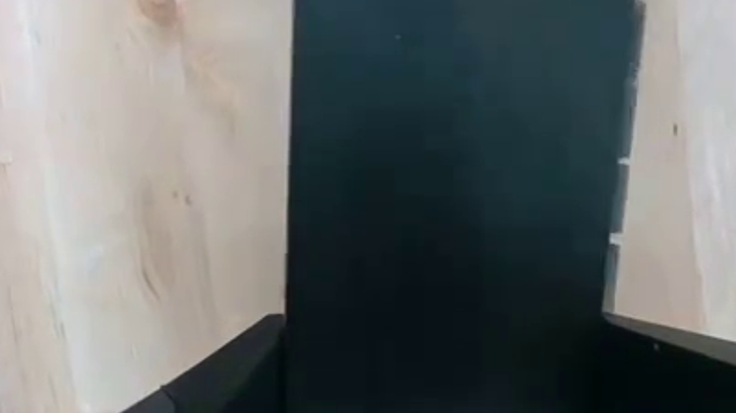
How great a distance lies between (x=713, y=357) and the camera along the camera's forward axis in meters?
0.070

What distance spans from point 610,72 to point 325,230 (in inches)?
1.86

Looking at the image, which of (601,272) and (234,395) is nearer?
(234,395)

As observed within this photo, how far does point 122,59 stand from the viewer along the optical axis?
16.5cm

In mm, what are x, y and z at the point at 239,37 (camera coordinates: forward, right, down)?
(164, -35, -46)

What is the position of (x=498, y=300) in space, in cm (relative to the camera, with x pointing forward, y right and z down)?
(9.0, 2.0, 1.4)

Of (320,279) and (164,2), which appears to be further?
(164,2)

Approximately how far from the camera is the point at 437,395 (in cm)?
9.1

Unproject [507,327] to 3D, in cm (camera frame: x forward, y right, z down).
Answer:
(9.0, 2.1, 1.9)

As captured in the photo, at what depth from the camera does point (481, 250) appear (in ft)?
0.292

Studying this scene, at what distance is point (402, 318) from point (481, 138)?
29 millimetres

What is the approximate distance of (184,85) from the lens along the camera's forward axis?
16.5 centimetres

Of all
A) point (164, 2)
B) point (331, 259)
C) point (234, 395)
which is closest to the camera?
point (234, 395)

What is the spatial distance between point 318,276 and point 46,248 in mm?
114

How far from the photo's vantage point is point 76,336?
16.8 centimetres

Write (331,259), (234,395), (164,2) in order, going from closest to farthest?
(234,395) < (331,259) < (164,2)

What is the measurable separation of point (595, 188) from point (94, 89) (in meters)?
0.138

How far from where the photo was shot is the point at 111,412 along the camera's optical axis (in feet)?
0.552

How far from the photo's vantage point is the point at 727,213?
0.532ft

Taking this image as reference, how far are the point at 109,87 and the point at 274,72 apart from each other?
46mm

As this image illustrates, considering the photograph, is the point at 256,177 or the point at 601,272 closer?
the point at 601,272

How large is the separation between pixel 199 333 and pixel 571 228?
11.6 centimetres

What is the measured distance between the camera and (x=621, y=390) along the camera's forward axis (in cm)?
8.6
